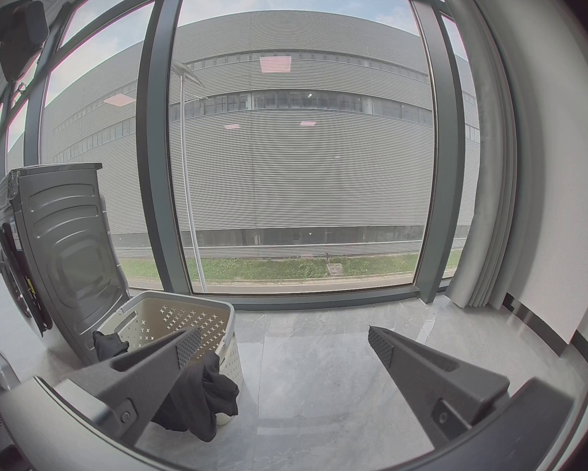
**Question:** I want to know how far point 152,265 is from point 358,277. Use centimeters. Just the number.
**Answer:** 122.9

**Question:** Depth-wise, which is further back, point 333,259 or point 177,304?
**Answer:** point 333,259

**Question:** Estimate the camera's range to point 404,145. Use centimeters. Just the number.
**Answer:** 80.4

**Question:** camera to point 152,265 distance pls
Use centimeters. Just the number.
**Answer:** 88.6

